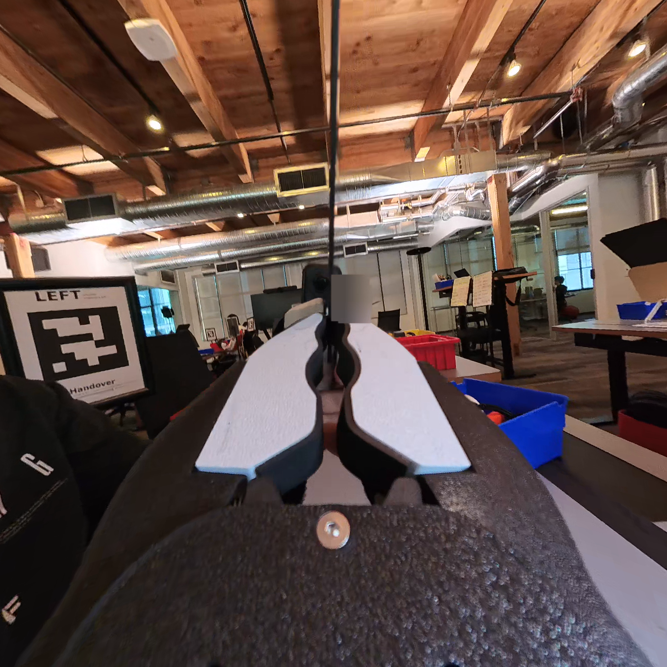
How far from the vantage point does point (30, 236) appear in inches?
147.10

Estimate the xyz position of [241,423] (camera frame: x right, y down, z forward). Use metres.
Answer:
(-0.024, 0.024, 0.073)

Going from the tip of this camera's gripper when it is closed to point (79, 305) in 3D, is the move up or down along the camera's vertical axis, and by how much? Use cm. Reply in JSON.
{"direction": "up", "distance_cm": 5.5}

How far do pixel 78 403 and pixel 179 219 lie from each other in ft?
13.81

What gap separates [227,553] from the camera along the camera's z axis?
0.05 m

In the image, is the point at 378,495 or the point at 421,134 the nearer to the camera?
the point at 378,495

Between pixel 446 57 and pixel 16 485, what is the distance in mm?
4113

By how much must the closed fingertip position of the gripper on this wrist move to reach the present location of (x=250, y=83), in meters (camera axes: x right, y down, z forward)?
(-0.832, -2.514, 2.680)

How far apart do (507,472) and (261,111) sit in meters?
4.14

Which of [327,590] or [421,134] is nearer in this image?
[327,590]

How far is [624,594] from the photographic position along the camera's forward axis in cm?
25.6

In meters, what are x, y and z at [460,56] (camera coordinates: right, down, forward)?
(1.163, -2.538, 2.563)

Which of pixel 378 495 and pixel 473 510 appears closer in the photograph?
pixel 473 510

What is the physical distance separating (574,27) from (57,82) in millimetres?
4855

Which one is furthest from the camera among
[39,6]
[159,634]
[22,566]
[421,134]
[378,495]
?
[421,134]

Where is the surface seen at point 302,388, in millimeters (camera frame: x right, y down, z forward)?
(-9, 17, 84)

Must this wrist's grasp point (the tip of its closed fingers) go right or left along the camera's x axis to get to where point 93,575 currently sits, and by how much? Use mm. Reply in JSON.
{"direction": "left", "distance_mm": 40}

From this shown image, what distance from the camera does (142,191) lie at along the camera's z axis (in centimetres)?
394.1

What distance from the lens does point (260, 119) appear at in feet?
10.87

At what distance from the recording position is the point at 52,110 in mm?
2395

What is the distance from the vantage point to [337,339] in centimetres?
12.1

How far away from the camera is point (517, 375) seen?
3.31 metres

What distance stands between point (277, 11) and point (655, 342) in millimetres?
3435

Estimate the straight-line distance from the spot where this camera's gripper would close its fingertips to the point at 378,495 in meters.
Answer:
0.17

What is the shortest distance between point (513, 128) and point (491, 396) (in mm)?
4697

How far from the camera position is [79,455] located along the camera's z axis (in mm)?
349

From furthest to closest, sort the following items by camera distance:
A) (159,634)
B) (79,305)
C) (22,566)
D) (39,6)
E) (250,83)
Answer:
(250,83)
(39,6)
(79,305)
(22,566)
(159,634)
